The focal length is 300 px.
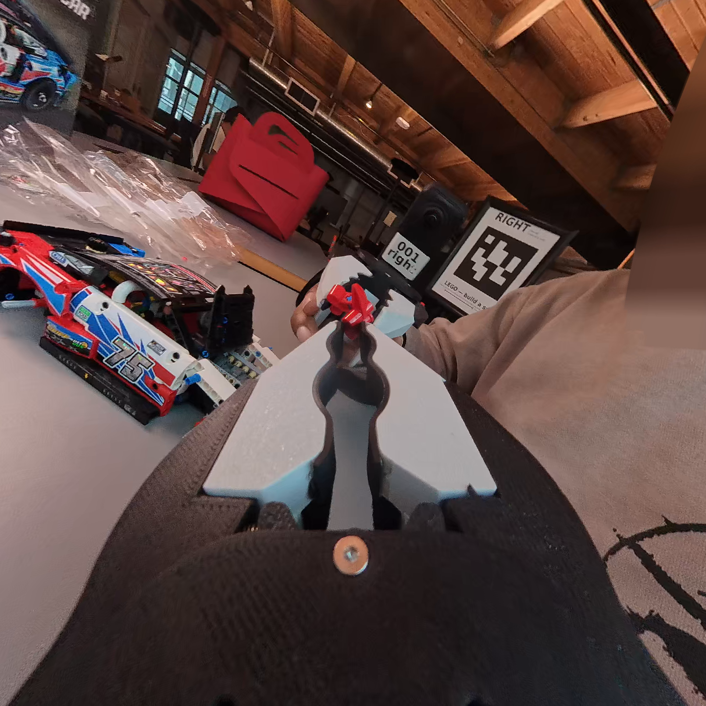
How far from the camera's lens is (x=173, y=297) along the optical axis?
0.709 feet

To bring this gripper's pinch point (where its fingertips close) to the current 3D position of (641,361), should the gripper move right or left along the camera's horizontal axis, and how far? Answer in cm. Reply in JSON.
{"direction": "right", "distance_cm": 23.1}

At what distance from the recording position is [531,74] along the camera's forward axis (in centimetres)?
325.3

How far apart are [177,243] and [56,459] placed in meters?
0.382

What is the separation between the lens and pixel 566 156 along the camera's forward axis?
359.3 centimetres

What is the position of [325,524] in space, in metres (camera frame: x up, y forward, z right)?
(-0.118, 0.203, -0.018)

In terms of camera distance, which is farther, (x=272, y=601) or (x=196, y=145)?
(x=196, y=145)

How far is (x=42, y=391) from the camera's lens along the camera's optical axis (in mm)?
180

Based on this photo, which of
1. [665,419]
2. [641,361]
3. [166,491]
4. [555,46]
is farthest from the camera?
[555,46]

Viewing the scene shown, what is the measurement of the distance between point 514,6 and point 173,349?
456.3 cm

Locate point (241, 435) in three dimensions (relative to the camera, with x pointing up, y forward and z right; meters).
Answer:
(-0.021, 0.076, -0.029)

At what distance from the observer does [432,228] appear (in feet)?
0.858

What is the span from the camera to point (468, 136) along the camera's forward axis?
383.0 centimetres

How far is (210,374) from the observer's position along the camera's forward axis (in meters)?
0.207

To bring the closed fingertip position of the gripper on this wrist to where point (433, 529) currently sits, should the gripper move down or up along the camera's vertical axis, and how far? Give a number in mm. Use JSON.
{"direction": "down", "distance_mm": 48}

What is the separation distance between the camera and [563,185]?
3838 mm

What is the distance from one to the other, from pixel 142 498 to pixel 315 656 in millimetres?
46

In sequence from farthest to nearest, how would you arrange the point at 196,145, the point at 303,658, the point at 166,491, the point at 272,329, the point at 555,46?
the point at 555,46
the point at 196,145
the point at 272,329
the point at 166,491
the point at 303,658

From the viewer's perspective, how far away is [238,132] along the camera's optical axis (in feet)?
2.858

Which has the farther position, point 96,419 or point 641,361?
point 641,361

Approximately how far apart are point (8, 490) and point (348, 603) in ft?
0.590

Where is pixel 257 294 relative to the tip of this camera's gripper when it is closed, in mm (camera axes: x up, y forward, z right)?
(91, 381, -172)

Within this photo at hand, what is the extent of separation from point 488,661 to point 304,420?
57mm

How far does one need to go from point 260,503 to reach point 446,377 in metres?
0.408

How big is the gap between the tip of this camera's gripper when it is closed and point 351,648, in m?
0.125

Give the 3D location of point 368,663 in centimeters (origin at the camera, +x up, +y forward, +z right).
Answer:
(-4.1, 3.9, 0.2)

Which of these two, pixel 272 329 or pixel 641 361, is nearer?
pixel 641 361
